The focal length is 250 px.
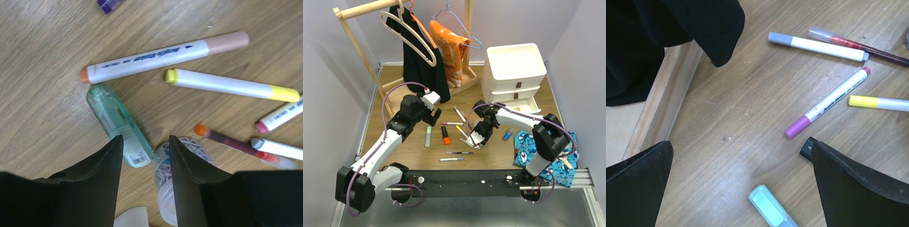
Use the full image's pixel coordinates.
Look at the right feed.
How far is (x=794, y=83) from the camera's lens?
1.014 ft

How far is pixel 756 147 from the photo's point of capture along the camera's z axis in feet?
0.984

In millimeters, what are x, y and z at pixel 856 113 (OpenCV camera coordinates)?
(115, 0, 292)

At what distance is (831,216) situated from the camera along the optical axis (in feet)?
0.381

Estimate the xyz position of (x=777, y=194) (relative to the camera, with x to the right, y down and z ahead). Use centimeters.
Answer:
(2.3, 9.4, 28.5)

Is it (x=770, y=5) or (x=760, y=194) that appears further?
(x=770, y=5)

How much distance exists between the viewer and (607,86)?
0.302 meters

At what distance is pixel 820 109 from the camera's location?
11.35 inches

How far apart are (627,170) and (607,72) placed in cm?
25.9

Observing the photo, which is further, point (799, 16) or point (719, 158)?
point (799, 16)

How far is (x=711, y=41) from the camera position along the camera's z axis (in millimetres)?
201

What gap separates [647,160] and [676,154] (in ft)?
0.676

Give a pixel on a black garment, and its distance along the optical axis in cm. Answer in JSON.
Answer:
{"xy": [643, 18], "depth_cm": 20.4}

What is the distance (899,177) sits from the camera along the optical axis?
272mm

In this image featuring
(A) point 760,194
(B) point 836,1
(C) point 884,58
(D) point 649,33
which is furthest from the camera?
(B) point 836,1

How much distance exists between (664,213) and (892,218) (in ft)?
0.961

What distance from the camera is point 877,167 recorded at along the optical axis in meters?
0.277

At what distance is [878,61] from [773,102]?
135 millimetres
